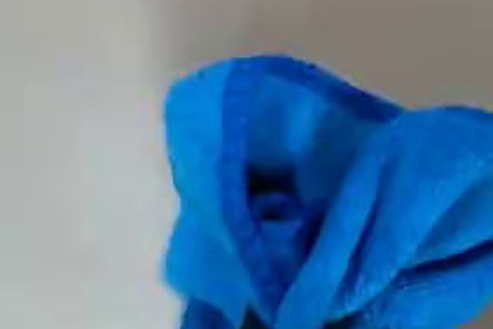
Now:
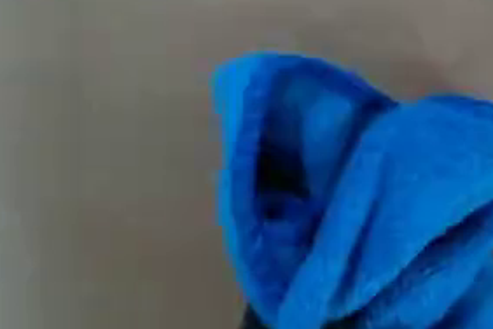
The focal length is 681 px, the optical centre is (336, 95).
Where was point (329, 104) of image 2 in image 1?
moved
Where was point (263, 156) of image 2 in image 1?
moved
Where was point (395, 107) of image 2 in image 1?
moved
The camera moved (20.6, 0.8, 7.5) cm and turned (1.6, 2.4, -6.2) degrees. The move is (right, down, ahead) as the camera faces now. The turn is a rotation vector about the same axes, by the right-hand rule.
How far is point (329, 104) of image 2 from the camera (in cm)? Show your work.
In image 1: it moved, so can't triangulate
Depth by eye ≈ 14.8 cm
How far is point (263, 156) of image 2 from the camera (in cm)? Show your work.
In image 1: it moved, so can't triangulate
Depth by eye ≈ 14.7 cm
